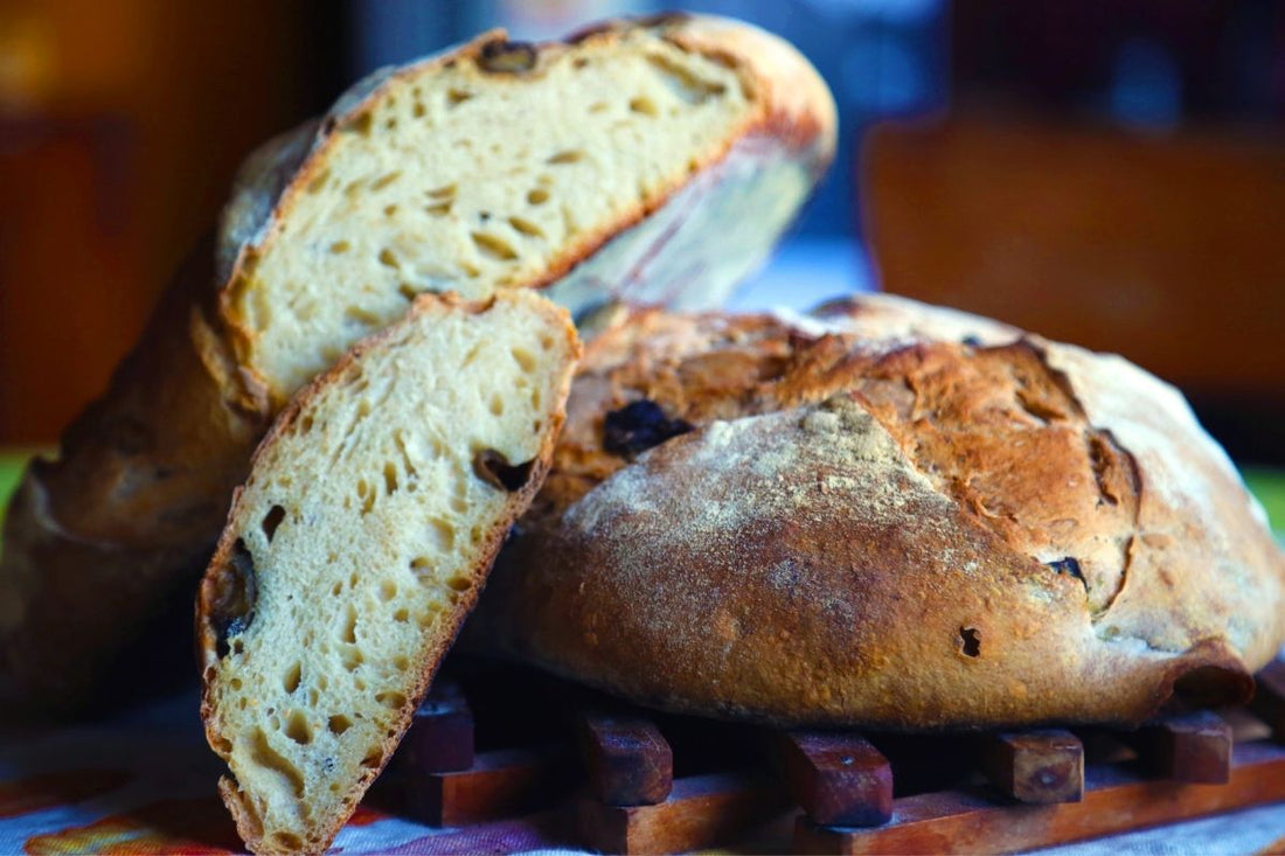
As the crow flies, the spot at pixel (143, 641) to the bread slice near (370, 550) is 124 mm.
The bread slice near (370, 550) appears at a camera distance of 491 mm.
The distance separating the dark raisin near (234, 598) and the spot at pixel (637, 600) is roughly 95 mm.
